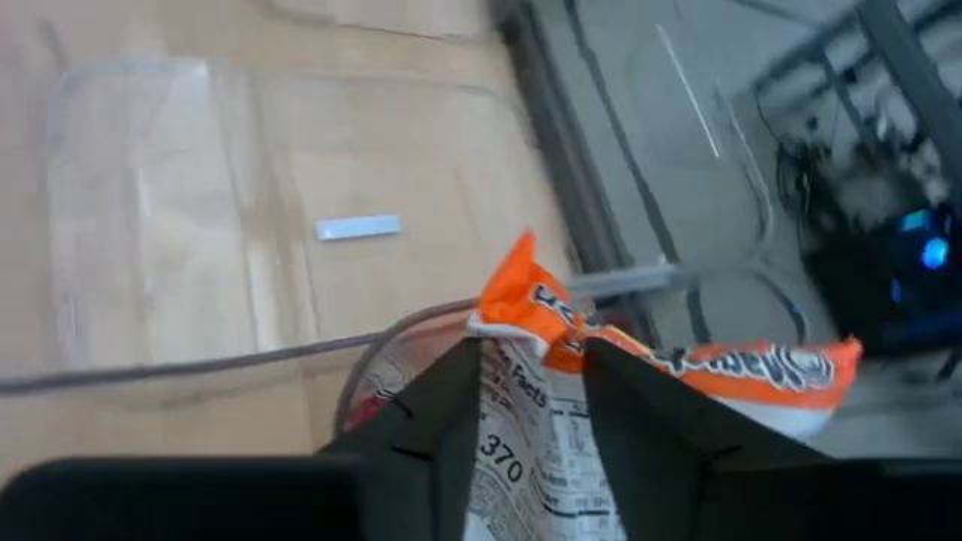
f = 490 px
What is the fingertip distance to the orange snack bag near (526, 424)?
1.5 centimeters
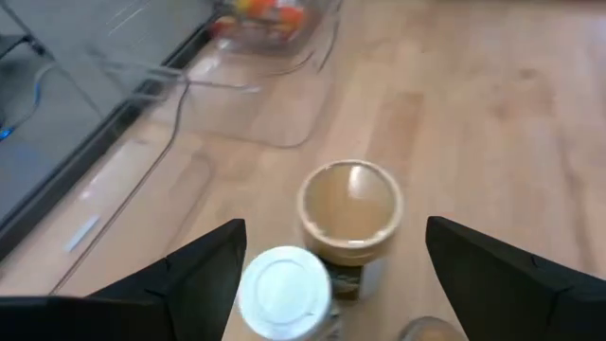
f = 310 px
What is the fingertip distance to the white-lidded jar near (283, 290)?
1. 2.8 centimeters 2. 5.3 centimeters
2
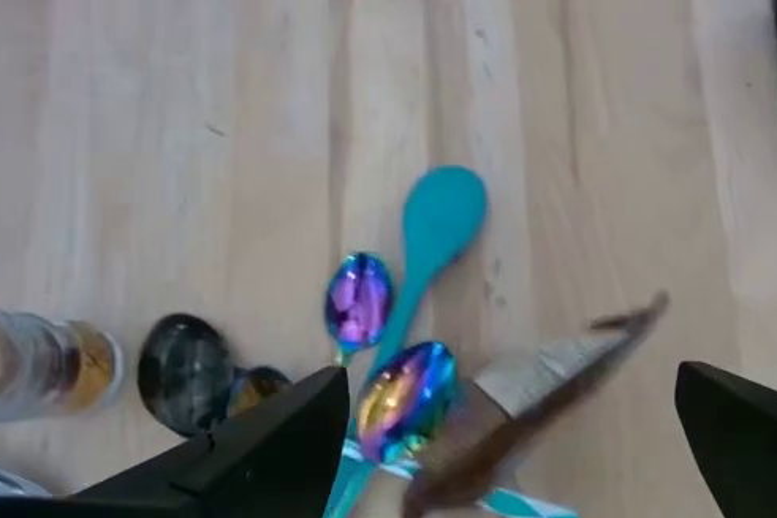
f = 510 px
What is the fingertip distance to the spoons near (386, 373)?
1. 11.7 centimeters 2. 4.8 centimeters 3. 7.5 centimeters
1
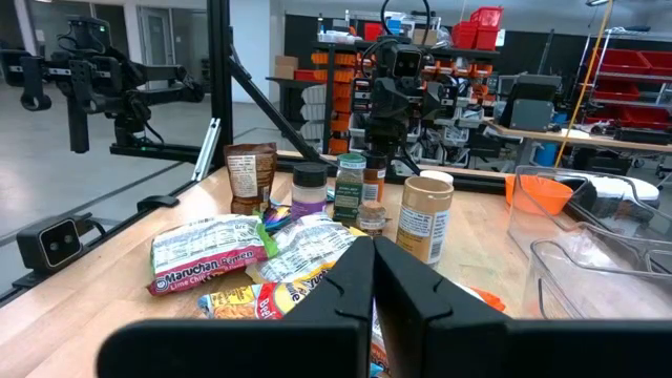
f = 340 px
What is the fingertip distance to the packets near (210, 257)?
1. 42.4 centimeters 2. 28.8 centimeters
2
